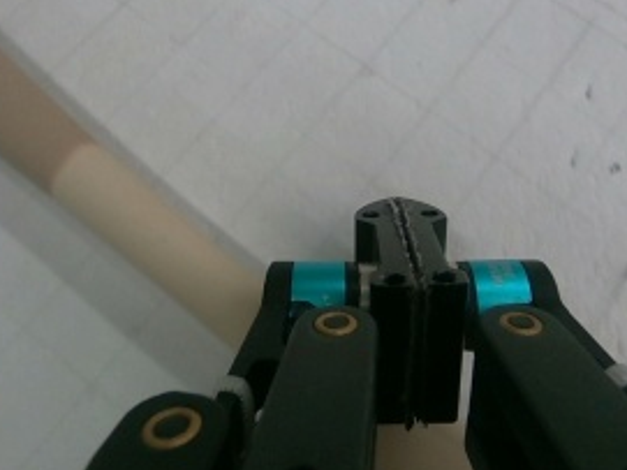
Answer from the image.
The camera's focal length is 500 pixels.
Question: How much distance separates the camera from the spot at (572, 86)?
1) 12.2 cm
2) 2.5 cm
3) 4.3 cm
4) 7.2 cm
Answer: 1

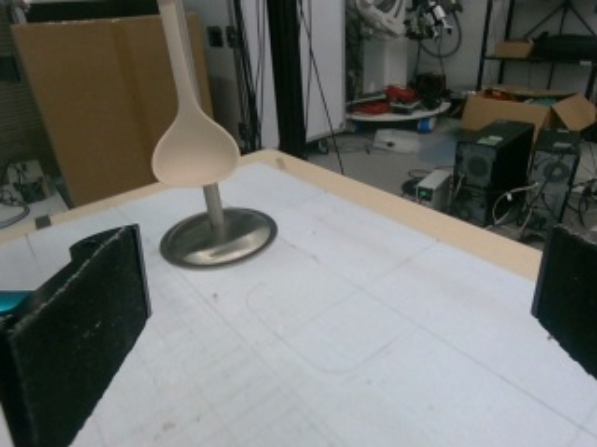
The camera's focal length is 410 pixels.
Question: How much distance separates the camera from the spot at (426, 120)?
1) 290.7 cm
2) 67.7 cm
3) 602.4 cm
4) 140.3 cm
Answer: 1

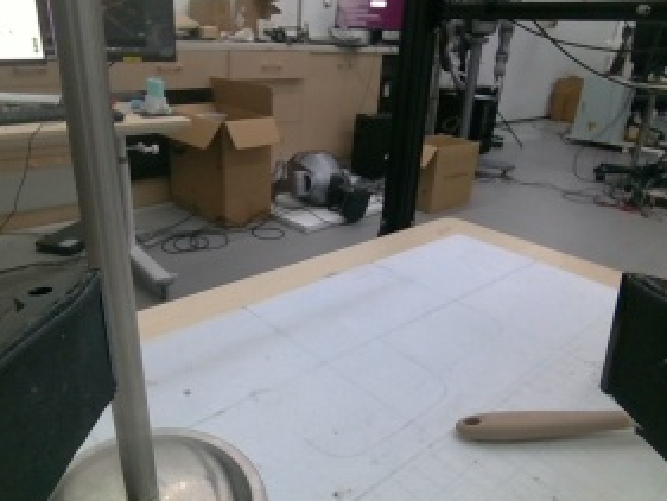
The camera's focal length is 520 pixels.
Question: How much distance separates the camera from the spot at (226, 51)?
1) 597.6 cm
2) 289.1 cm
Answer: 2

